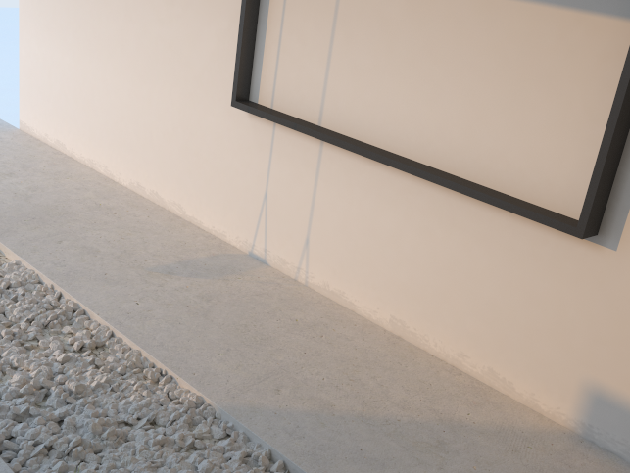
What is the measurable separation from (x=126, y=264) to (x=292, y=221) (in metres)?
0.84

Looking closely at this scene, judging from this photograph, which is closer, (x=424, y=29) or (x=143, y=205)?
(x=424, y=29)

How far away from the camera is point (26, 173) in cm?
531

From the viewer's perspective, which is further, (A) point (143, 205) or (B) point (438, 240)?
(A) point (143, 205)

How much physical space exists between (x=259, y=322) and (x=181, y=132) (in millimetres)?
1481

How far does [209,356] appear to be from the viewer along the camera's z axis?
3.45 metres

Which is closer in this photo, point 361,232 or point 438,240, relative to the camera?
point 438,240

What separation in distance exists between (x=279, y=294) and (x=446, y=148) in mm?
1102

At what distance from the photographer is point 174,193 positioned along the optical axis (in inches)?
195

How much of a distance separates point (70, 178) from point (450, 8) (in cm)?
282

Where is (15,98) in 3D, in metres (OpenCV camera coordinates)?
(-3.48, -1.60, 10.04)

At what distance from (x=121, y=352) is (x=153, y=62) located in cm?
208

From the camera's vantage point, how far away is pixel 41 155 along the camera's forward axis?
5715 mm

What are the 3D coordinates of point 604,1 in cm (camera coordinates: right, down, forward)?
(95, -77, 302)

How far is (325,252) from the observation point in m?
4.15

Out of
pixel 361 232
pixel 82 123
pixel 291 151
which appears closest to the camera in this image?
pixel 361 232

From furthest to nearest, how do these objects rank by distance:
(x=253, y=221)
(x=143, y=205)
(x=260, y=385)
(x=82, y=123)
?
(x=82, y=123), (x=143, y=205), (x=253, y=221), (x=260, y=385)

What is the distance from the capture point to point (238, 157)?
14.8ft

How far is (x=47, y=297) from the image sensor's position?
3.80 m

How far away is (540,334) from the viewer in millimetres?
3368

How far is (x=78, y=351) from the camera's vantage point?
3.44 meters

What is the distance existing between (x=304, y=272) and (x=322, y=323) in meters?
0.44

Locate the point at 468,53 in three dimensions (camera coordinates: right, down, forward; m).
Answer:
(0.58, -0.69, 3.42)
